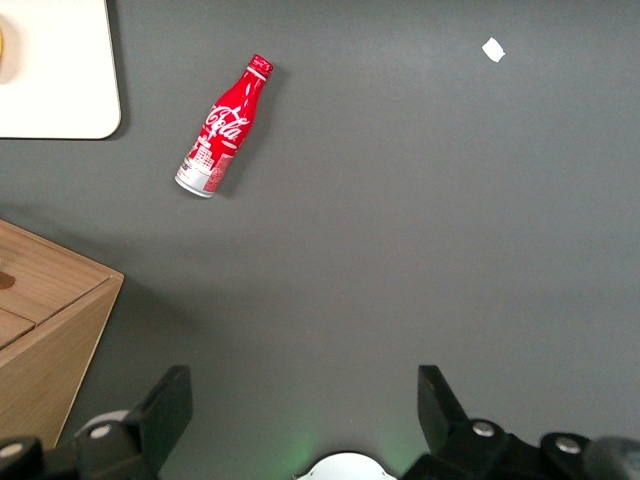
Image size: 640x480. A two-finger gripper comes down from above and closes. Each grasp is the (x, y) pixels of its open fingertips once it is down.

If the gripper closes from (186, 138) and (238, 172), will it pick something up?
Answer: Yes

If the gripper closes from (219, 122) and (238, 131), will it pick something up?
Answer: No

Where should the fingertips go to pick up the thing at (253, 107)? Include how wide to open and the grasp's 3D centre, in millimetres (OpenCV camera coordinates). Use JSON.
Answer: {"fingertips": [[204, 111], [253, 142]], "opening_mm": 72, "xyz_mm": [-123, -146, 494]}

